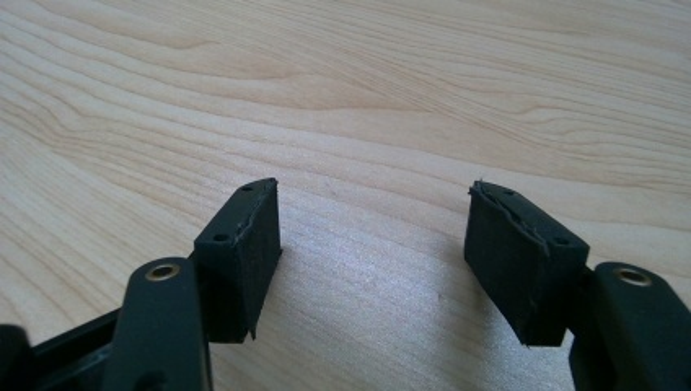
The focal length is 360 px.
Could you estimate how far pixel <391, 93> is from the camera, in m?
0.150m

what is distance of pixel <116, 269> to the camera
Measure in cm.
10.3cm

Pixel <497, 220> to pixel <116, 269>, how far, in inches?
4.1in

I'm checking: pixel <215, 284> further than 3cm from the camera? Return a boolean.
True

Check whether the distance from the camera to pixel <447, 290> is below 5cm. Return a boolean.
False

